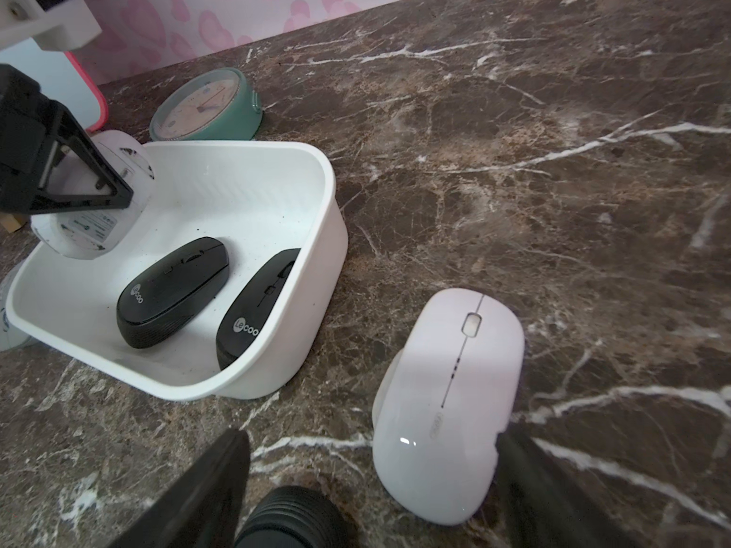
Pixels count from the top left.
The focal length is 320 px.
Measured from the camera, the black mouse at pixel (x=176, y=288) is 24.2 centimeters away.
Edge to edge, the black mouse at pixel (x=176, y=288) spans 5.2 centimeters.
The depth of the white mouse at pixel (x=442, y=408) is 14.9 centimeters.
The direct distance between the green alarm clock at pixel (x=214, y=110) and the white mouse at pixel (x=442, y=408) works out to 36.6 centimeters.
